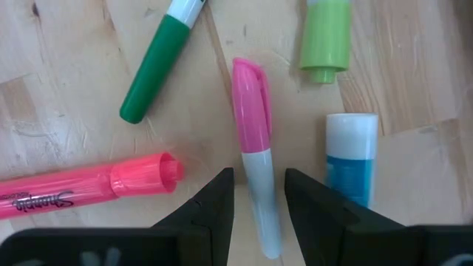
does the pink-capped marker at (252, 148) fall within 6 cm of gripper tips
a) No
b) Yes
b)
